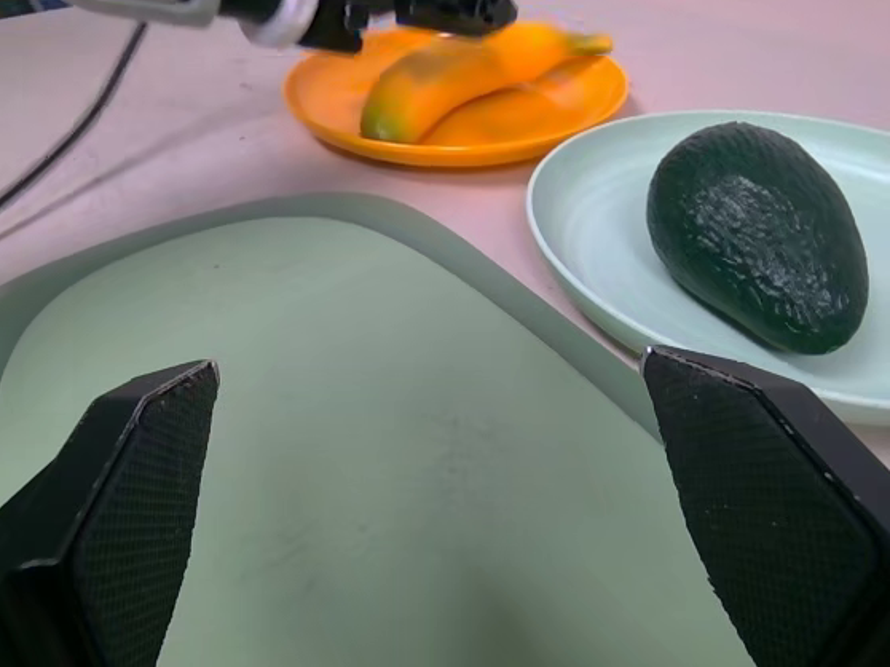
What's the avocado's width? Reply in plain English.
=> 8.4 centimetres or so.
distance from camera to the avocado? Reply in plain English.
=> Roughly 21.0 centimetres from the viewpoint.
